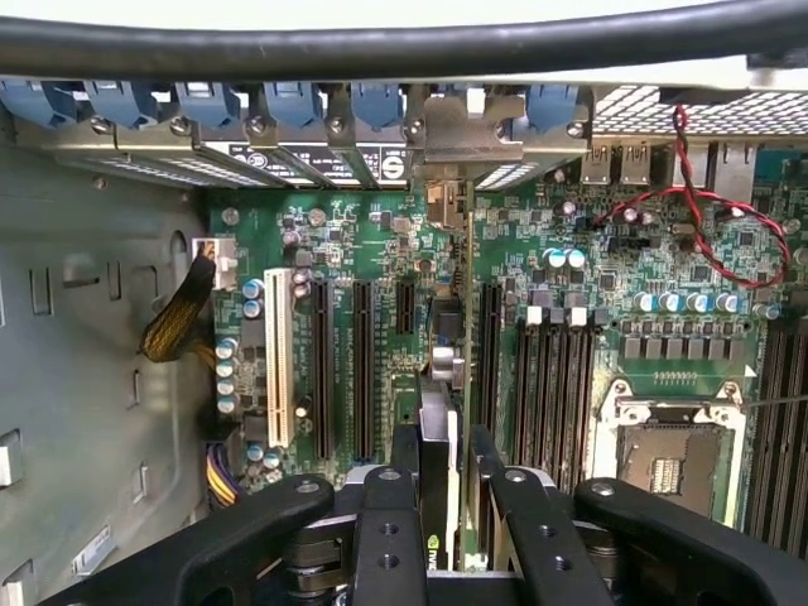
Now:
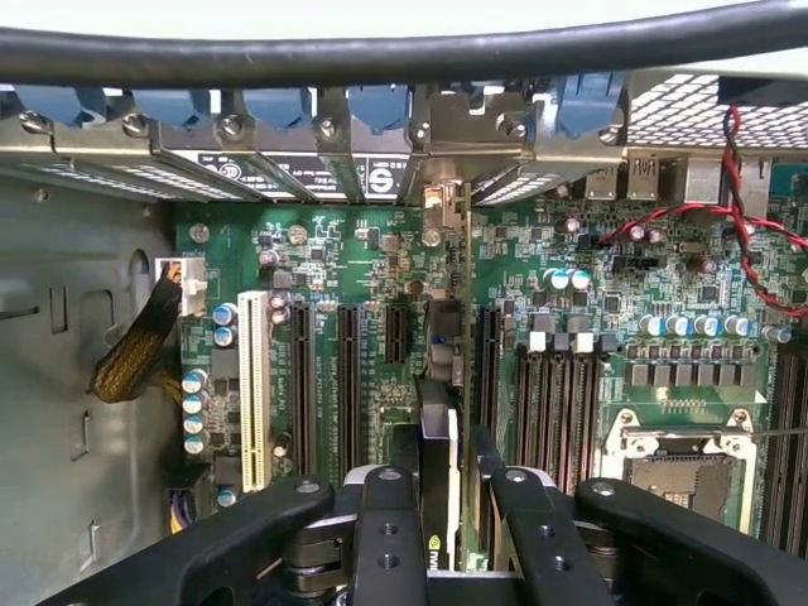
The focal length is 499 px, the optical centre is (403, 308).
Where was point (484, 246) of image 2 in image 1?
[487, 228]
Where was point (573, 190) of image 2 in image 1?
[571, 174]
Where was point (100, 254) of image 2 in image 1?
[146, 234]
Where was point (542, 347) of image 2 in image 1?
[539, 321]
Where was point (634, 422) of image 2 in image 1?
[627, 392]
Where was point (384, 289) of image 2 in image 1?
[395, 267]
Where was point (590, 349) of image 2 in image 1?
[583, 322]
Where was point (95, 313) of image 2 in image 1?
[142, 286]
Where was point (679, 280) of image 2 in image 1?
[673, 260]
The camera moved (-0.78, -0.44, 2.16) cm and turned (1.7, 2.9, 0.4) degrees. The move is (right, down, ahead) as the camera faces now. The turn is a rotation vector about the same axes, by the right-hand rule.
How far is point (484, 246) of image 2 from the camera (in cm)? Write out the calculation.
Same point in image 1: (487, 228)
Lens distortion: small
Corrected for the turn = (487, 228) rotated by (-1.7, -2.9, -0.4) degrees = (460, 243)
Parallax in x = 460 - 484 = -24 px
Pixels from centre = 460 - 403 = 57 px
Depth = (focal length × move right - pixels from centre × move ahead) / parallax = (499 × (-0.78) - 57 × 2.16) / (-24) = (-389.22 - 123.12) / (-24) = -512.34 / (-24) = 21.3 cm
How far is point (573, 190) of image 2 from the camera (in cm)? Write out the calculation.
Same point in image 1: (571, 174)
Lens distortion: small
Corrected for the turn = (571, 174) rotated by (-1.7, -2.9, -0.4) degrees = (541, 191)
Parallax in x = 541 - 573 = -32 px
Pixels from centre = 541 - 403 = 138 px
Depth = (focal length × move right - pixels from centre × move ahead) / parallax = (499 × (-0.78) - 138 × 2.16) / (-32) = (-389.22 - 298.08) / (-32) = -687.3 / (-32) = 21.5 cm
